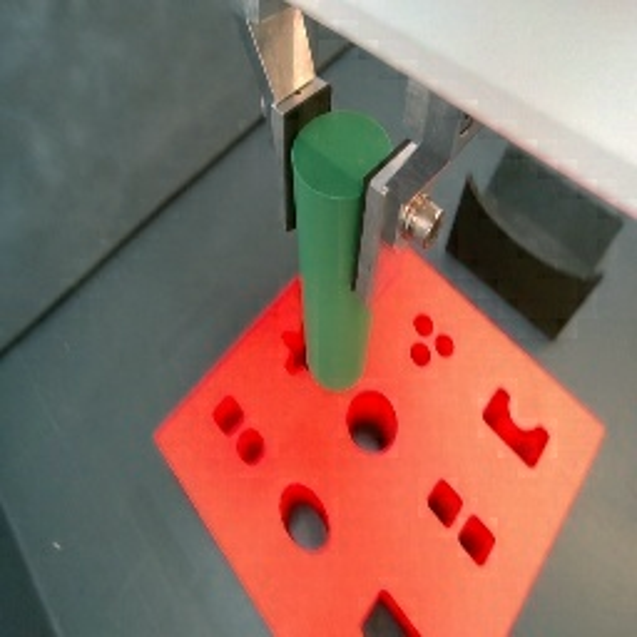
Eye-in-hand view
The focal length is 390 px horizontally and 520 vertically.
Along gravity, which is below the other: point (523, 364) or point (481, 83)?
point (523, 364)
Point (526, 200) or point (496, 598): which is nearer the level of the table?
point (526, 200)
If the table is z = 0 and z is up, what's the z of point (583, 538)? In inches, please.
0.0in
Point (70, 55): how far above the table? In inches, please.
4.1in
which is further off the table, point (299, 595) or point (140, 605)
point (299, 595)
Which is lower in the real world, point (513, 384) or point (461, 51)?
point (513, 384)
